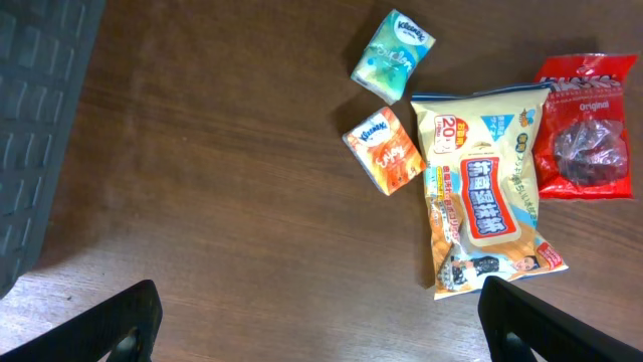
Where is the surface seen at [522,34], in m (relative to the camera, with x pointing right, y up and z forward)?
(0.221, 0.163, 0.357)

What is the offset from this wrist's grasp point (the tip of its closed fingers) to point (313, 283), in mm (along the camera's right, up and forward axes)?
(-9, -75, 256)

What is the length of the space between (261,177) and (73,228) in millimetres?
192

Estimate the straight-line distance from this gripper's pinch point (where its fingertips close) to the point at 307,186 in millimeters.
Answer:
250

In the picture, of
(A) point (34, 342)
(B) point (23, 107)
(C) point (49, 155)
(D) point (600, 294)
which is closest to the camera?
(A) point (34, 342)

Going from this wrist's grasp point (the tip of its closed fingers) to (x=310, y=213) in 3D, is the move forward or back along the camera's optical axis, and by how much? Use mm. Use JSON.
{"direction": "forward", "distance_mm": 250}

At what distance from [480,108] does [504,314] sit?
11.12 inches

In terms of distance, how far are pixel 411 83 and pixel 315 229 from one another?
0.186m

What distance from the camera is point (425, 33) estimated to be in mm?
317

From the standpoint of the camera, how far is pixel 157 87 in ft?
1.049

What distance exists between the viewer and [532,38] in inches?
14.13

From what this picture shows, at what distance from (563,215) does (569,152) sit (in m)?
0.081

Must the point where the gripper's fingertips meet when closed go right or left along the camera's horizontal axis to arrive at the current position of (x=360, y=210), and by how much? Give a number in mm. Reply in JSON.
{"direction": "right", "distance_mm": 41}

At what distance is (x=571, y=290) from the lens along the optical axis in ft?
1.268

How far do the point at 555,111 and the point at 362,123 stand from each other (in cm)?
20.3

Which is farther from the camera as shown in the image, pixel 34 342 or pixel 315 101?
pixel 315 101

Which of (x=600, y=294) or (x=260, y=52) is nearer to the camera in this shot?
(x=260, y=52)

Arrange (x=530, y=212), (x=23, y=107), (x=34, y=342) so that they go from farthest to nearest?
(x=530, y=212), (x=23, y=107), (x=34, y=342)

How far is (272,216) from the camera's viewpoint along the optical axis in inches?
13.44

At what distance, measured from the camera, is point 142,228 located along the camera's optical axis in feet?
1.076

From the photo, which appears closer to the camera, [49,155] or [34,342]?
[34,342]

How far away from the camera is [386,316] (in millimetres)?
364

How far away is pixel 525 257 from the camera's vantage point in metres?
0.316

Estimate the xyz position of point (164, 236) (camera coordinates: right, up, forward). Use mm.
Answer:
(-162, -56, 331)

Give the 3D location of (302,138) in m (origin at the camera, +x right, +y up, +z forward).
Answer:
(-0.021, 0.045, 0.339)

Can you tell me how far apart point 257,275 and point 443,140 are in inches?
9.33

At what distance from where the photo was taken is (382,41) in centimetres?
31.6
